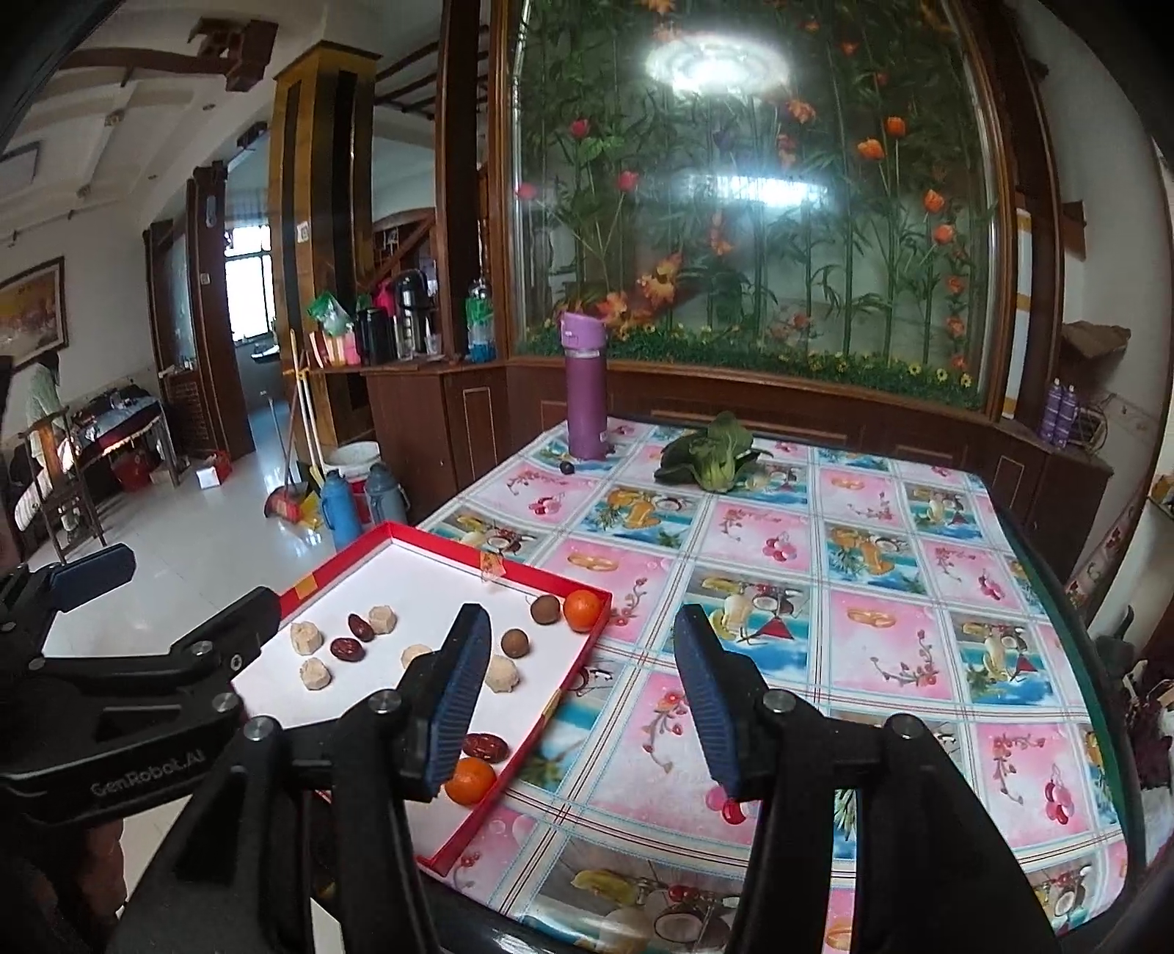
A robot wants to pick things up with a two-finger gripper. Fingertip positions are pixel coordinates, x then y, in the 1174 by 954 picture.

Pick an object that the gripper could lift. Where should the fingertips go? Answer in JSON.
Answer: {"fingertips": [[327, 645], [372, 662]]}

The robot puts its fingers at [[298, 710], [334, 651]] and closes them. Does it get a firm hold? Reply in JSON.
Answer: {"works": false, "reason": "blocked"}

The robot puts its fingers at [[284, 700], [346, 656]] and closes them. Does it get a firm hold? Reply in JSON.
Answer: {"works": false, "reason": "blocked"}

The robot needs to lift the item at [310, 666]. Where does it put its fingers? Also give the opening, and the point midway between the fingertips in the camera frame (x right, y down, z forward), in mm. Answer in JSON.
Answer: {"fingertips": [[294, 666], [344, 691]], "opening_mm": 58, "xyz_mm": [-208, 143, 292]}

